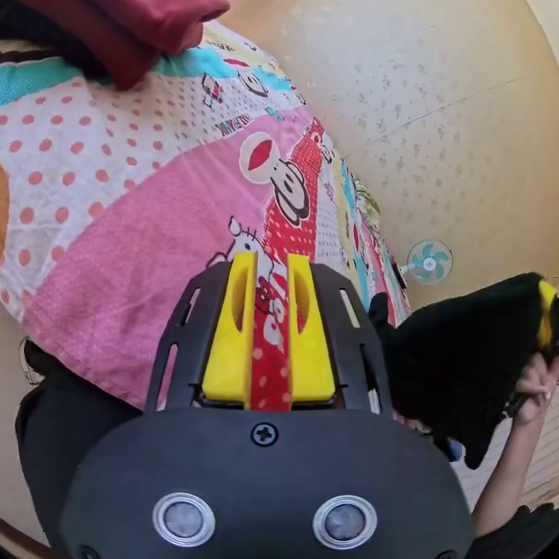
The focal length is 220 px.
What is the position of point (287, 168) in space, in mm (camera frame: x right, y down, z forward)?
(18, -229, 429)

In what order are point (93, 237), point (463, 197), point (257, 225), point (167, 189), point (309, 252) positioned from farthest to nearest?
1. point (463, 197)
2. point (309, 252)
3. point (257, 225)
4. point (167, 189)
5. point (93, 237)

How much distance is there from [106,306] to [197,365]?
0.09 meters

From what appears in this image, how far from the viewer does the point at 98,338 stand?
0.11 meters

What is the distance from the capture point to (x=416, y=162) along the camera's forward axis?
4.358 ft

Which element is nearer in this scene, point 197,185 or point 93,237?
point 93,237

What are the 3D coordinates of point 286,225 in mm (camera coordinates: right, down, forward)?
(10, -80, 326)

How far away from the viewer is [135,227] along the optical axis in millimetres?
127

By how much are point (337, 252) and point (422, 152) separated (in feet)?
4.82

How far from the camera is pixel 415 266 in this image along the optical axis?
1.62 m

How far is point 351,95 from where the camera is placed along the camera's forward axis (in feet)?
3.81

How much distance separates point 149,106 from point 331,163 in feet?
3.30

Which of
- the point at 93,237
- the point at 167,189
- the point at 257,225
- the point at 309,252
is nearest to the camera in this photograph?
the point at 93,237

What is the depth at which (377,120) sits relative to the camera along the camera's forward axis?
1.22 meters

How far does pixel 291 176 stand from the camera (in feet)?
1.41

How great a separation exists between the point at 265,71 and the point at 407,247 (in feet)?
5.65

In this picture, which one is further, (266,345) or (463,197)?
(463,197)

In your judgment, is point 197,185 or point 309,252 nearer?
point 197,185

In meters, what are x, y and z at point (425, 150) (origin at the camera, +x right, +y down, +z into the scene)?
(1.080, -0.913, 1.253)

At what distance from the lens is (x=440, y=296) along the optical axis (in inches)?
79.07

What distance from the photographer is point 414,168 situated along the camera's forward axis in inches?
53.69

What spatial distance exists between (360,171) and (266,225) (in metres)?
1.56

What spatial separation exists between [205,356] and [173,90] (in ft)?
1.05
